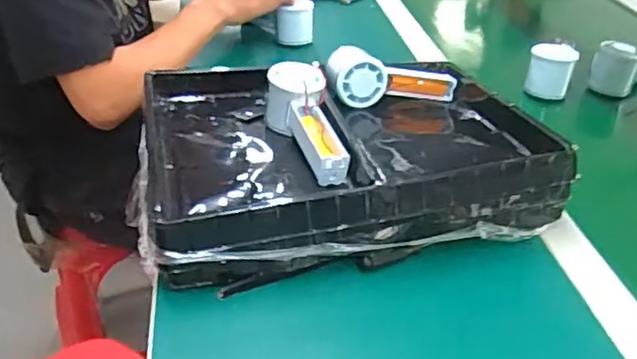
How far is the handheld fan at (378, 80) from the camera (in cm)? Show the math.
Edges: (325, 63), (451, 101)
Real span ≈ 15.2 cm
Span in pixels = √((451 − 325)² + (101 − 63)²) = 132 px
Focal length ≈ 620 px
Distance from the camera = focal length × real span / span in pixels = 620 × 15.2 / 132 = 71.4 cm
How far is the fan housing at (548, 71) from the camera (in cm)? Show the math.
Edges: (557, 43), (546, 100)
Real span ≈ 7.7 cm
Span in pixels = √((557 − 546)² + (100 − 43)²) = 58 px
Distance from the camera = focal length × real span / span in pixels = 620 × 7.7 / 58 = 82.3 cm
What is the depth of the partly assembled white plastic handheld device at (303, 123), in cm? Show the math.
Edges: (283, 61), (322, 186)
Real span ≈ 12.8 cm
Span in pixels = √((322 − 283)² + (186 − 61)²) = 131 px
Distance from the camera = focal length × real span / span in pixels = 620 × 12.8 / 131 = 60.6 cm
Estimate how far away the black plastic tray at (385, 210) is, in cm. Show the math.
Edges: (146, 183), (576, 170)
Real span ≈ 43.7 cm
Span in pixels = √((576 − 146)² + (183 − 170)²) = 430 px
Distance from the camera = focal length × real span / span in pixels = 620 × 43.7 / 430 = 63.0 cm
